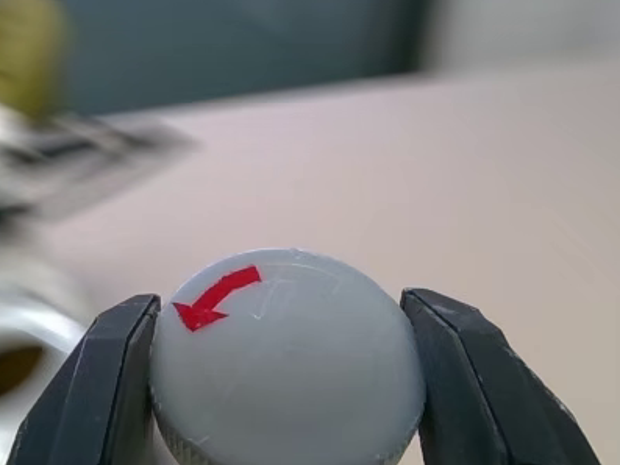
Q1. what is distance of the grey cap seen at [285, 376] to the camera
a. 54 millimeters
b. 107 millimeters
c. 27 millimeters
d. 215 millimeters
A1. b. 107 millimeters

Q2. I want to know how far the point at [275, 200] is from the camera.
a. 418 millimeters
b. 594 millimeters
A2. b. 594 millimeters

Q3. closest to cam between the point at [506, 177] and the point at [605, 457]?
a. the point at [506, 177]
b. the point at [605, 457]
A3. b. the point at [605, 457]

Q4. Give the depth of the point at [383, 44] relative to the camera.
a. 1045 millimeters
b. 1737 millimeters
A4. b. 1737 millimeters

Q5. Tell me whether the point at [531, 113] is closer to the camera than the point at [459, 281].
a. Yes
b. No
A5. b. No

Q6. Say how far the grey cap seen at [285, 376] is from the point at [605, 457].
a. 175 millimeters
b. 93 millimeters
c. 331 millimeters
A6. c. 331 millimeters

